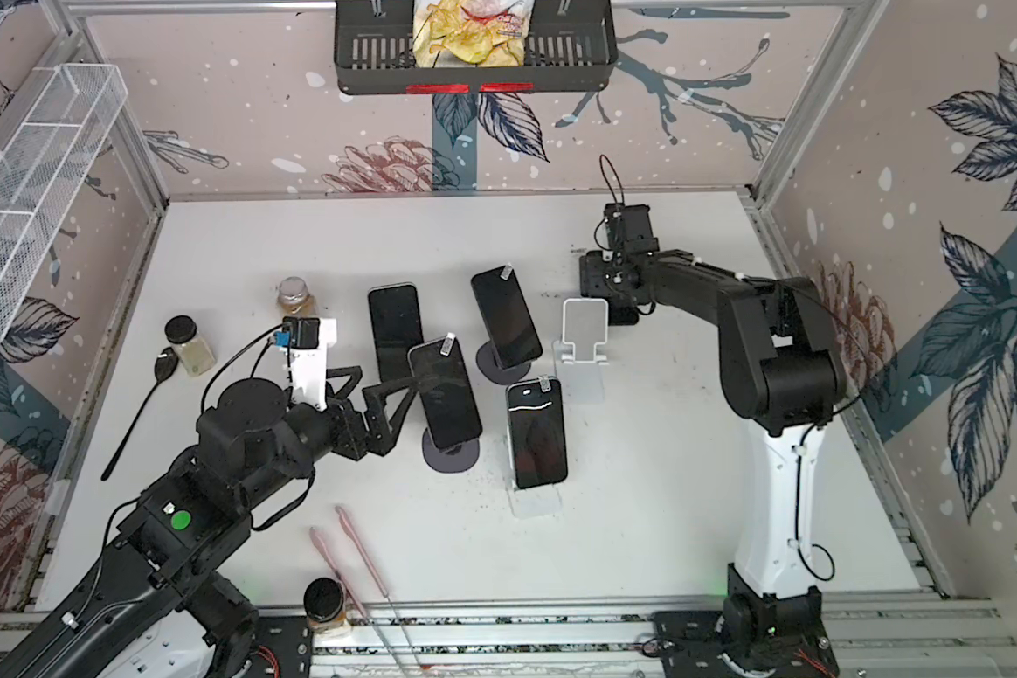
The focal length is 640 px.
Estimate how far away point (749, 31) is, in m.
1.03
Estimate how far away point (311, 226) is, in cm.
123.1
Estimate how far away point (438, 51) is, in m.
0.89
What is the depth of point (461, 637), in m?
0.77
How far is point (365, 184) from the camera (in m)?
1.26
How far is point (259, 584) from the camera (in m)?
0.81
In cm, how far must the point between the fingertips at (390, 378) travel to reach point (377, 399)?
10.2
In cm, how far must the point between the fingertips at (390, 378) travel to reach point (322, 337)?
11.4
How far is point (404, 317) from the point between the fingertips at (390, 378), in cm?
19.0
